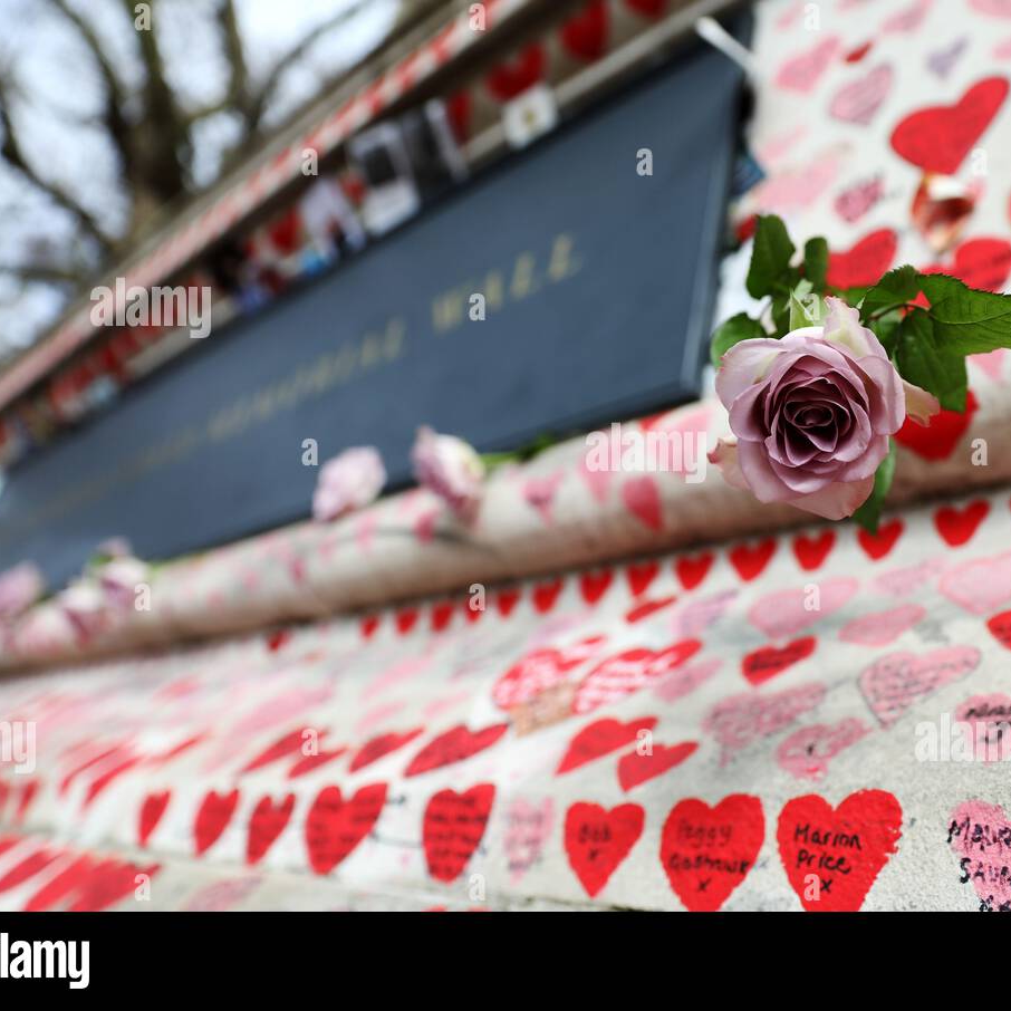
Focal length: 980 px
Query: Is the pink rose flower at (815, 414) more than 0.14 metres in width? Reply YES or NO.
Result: NO
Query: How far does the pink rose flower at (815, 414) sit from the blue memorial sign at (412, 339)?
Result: 0.941 metres
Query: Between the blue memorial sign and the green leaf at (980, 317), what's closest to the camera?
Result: The green leaf
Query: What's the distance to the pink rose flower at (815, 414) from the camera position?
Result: 0.383 metres
